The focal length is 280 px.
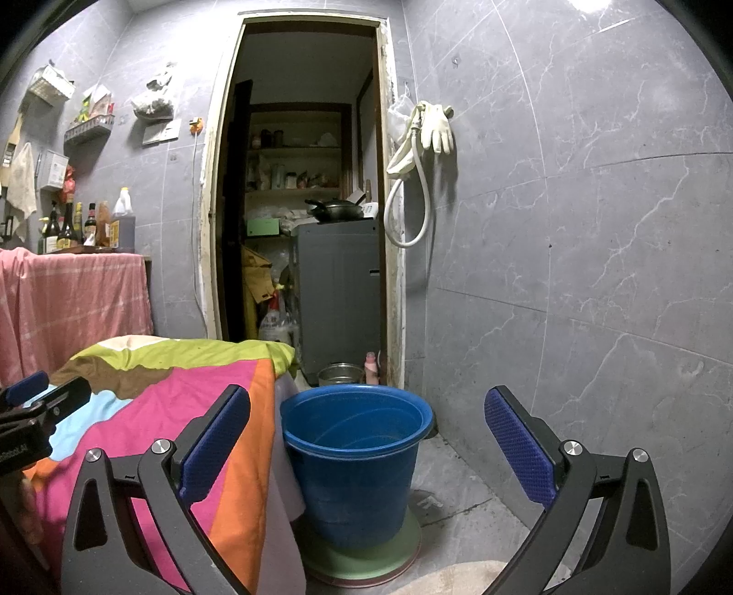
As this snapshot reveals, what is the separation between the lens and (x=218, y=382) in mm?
370

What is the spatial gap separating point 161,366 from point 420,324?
0.922 m

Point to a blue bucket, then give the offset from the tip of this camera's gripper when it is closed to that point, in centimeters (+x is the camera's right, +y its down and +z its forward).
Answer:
(357, 458), offset (-0.9, 16.4, 19.9)

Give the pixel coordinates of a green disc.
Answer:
[366, 563]

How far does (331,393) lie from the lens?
0.569m

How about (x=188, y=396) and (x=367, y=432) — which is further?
(x=367, y=432)

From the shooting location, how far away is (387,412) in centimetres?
55.5

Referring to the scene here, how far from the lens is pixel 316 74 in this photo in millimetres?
1543

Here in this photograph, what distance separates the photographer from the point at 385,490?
0.371 metres

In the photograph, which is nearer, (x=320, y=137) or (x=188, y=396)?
(x=188, y=396)

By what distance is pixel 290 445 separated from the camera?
1.171 ft

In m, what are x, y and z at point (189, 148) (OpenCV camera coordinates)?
(-0.653, -0.590, 0.789)

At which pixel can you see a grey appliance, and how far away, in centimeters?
[338,293], 139.9 centimeters

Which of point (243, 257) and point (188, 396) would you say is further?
point (243, 257)

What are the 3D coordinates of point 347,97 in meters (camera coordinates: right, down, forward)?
(-0.140, -1.773, 1.927)

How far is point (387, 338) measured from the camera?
1.150 metres

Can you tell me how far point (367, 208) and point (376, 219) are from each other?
0.284 m

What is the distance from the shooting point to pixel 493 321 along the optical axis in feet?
2.304

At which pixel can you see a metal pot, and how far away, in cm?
[338, 374], 138.2 cm

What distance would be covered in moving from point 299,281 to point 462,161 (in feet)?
2.995

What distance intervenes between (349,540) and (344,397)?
1.013 ft

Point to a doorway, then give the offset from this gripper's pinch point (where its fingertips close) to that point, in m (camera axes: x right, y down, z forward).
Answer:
(297, 206), offset (-0.533, -0.829, 2.011)
